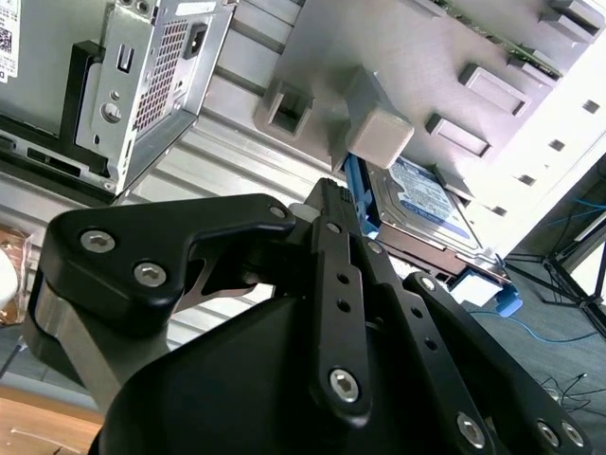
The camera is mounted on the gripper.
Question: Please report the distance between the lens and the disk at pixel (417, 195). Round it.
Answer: around 28 centimetres

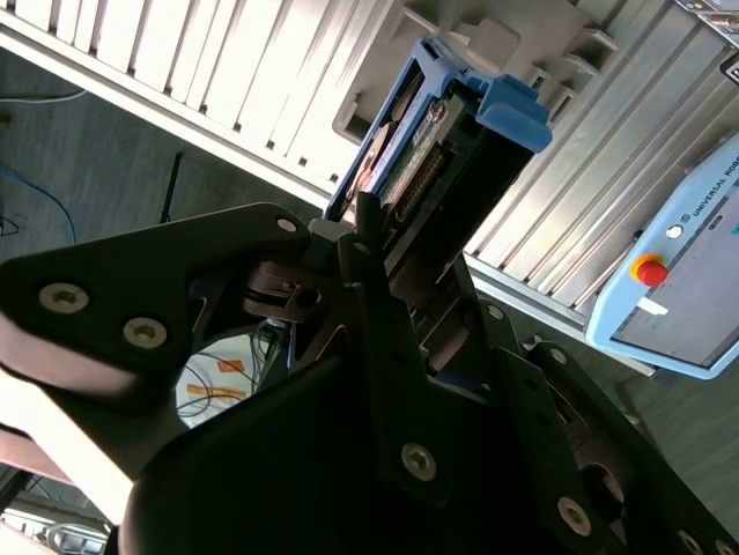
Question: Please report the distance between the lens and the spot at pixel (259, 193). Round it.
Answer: around 143 centimetres

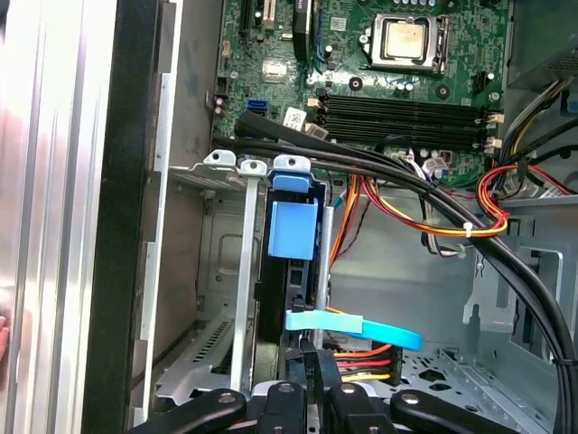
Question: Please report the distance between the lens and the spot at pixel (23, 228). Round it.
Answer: around 34 centimetres

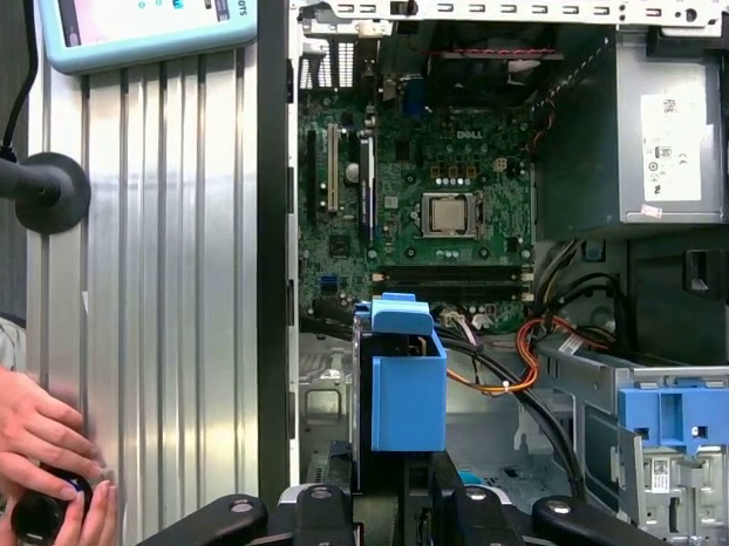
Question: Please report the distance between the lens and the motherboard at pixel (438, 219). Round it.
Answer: around 47 centimetres

